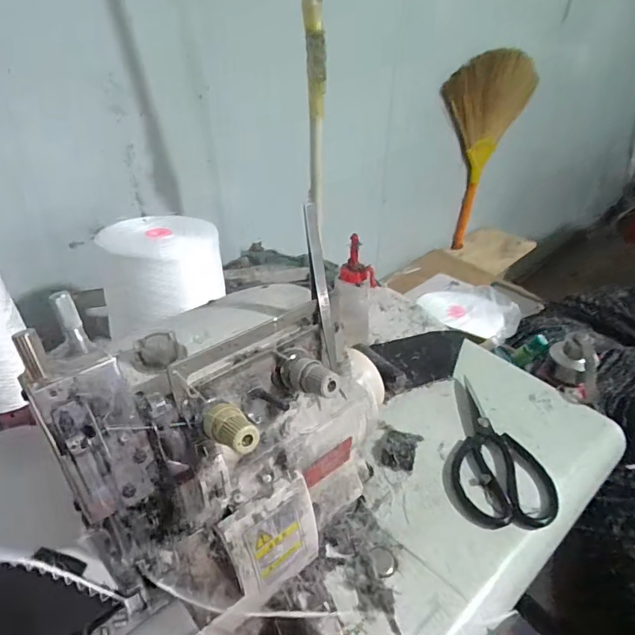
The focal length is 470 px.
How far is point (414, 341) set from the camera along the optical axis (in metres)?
0.60

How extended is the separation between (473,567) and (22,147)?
2.230ft

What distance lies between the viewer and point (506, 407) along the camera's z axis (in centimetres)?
54.6

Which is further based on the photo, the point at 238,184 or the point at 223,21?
the point at 238,184

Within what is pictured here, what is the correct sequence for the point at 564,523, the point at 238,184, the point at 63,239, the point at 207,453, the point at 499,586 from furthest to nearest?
the point at 238,184, the point at 63,239, the point at 564,523, the point at 499,586, the point at 207,453

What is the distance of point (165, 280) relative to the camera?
48.7 cm

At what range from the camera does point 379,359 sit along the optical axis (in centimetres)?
54.7

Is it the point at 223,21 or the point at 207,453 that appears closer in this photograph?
the point at 207,453

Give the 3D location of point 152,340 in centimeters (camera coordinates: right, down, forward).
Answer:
(-10.5, 1.5, 30.0)

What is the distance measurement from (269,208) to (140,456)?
63.7cm

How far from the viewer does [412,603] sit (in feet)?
1.24

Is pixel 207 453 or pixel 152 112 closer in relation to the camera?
pixel 207 453

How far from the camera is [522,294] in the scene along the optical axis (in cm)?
120.0

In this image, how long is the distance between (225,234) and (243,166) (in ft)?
0.40

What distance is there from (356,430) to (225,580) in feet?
0.50

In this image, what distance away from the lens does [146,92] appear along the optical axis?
0.65 m

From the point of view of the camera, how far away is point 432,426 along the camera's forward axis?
0.53m

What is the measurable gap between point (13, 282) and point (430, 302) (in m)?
0.64

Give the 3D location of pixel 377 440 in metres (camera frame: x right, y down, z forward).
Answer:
(0.065, 0.132, 0.504)

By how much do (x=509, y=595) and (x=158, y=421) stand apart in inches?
13.38

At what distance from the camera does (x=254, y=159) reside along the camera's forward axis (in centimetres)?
80.0

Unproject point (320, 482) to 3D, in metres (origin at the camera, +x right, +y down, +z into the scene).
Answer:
(0.002, 0.145, 0.409)

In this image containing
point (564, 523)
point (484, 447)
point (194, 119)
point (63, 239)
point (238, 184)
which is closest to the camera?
point (564, 523)
